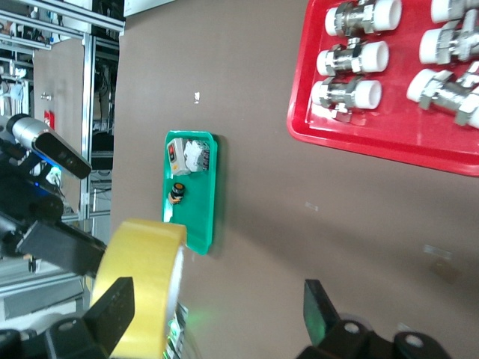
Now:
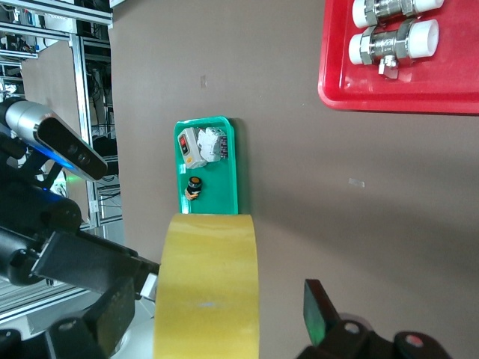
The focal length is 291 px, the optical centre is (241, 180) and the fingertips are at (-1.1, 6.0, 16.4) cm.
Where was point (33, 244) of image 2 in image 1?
[20, 227]
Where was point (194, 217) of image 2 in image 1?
[142, 220]
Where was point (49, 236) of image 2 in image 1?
[32, 223]
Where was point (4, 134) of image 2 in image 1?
[9, 141]
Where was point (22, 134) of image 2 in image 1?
[23, 143]
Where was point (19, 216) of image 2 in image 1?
[13, 204]
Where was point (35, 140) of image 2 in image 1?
[32, 148]
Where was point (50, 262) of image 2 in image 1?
[31, 242]
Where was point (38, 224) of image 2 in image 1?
[27, 212]
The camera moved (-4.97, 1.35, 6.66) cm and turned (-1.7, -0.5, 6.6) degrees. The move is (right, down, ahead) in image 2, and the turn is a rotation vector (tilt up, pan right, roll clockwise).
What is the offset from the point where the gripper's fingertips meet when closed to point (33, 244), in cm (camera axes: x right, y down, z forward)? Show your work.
Same point in image 1: (20, 227)
Lens distortion: small
Corrected for the turn = (20, 227) rotated by (1.7, 0.5, -6.6) degrees = (31, 243)
Parallax in x = 31 - 33 = -2 px, too small to triangulate
Depth by eye ≈ 20.7 cm
Right of the camera ≈ -15.0 cm
Down from the camera ≈ 4.6 cm
From the fingertips = (right, down, depth) - fingertips = (-15.0, 4.6, 20.7) - (-1.1, 6.0, 16.4) = (-13.9, -1.4, 4.3) cm
Between the fingers? no
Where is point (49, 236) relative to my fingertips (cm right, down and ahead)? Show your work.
Same point in image 1: (32, 223)
Lens distortion: small
Corrected for the turn = (32, 223) rotated by (1.7, 0.5, -6.6) degrees = (43, 237)
Parallax in x = 43 - 49 = -6 px, too small to triangulate
Depth by eye ≈ 21.4 cm
Right of the camera ≈ -14.3 cm
Down from the camera ≈ 4.2 cm
From the fingertips = (right, down, depth) - fingertips = (-14.3, 4.2, 21.4) - (-1.1, 6.0, 16.4) = (-13.2, -1.8, 5.0) cm
Between the fingers? no
